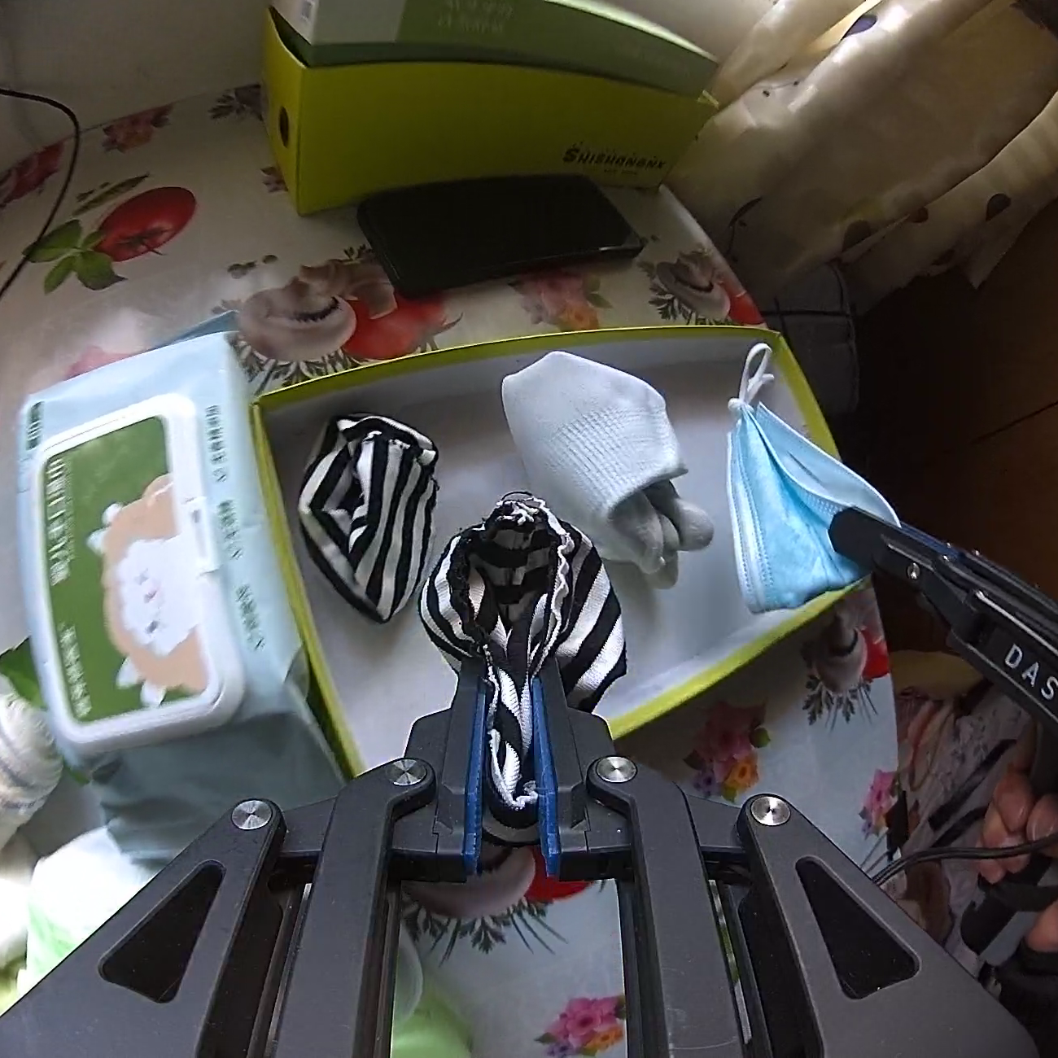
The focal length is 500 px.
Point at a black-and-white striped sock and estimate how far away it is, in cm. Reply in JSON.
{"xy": [368, 483], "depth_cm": 15.9}
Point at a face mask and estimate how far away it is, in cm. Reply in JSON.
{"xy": [789, 490], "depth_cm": 17.3}
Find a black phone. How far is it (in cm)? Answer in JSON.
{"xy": [435, 237], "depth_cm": 22.5}
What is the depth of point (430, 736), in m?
0.092
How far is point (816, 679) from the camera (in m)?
0.245
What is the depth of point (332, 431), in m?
0.178
